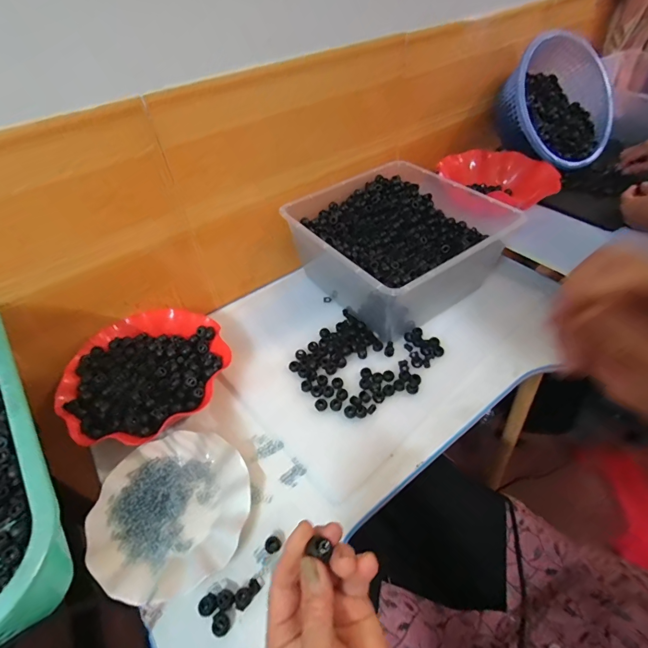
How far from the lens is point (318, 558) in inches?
9.94

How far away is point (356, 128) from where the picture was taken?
0.756 metres

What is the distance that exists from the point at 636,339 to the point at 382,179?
0.631 metres

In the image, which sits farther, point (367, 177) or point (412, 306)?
point (367, 177)

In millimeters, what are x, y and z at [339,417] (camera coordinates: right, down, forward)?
(21, 130, 516)

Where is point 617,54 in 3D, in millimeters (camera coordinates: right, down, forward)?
(825, -758, 1043)

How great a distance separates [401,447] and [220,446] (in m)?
0.240

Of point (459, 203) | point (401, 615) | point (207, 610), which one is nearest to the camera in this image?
point (207, 610)

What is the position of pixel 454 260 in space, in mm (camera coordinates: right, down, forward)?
(186, -91, 529)

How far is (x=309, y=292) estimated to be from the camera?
699mm

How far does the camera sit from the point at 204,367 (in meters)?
0.533

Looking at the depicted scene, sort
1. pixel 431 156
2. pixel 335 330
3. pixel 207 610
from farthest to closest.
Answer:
pixel 431 156, pixel 335 330, pixel 207 610

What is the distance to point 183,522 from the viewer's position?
43.9 centimetres

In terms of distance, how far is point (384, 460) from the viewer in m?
0.485

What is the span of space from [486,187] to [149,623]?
91.6cm

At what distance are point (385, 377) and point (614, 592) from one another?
13.73 inches

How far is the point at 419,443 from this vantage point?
0.497 m

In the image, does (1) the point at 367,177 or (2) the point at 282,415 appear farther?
(1) the point at 367,177

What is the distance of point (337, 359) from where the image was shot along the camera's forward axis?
579 millimetres

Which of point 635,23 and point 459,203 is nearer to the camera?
point 459,203

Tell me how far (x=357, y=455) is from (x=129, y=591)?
285 millimetres

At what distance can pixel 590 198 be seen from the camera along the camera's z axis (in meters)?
0.774

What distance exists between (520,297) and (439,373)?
0.844 ft
